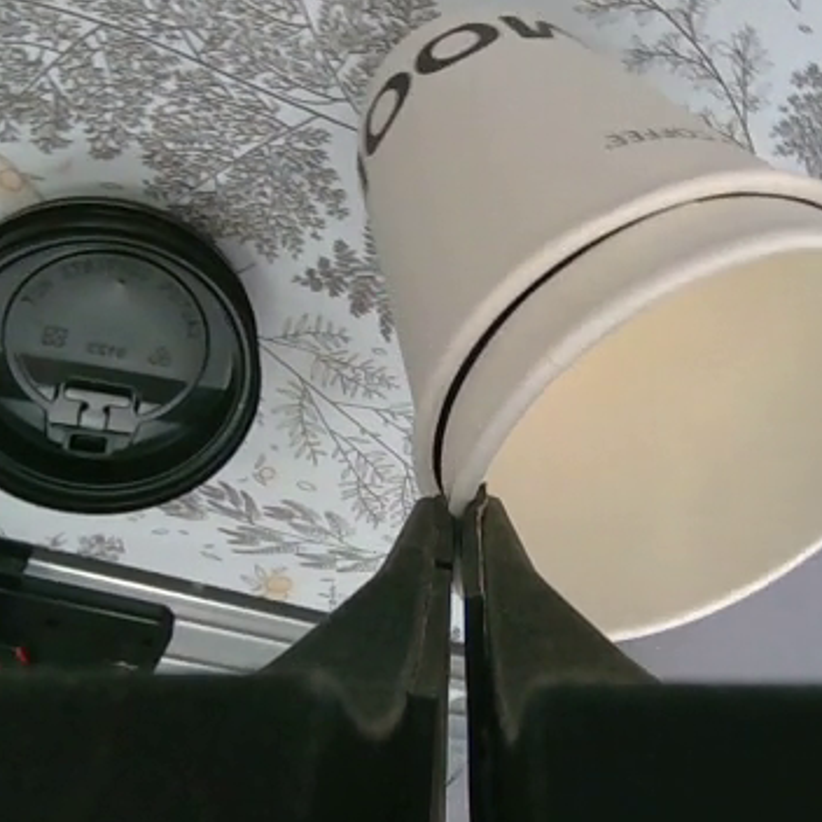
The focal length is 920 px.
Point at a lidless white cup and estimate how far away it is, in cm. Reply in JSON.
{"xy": [680, 351], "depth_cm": 19.5}
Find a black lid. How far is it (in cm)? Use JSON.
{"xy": [92, 339], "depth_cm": 27.6}
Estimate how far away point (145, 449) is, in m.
0.30
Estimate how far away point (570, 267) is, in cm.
12.8
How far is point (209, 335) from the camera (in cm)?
28.3
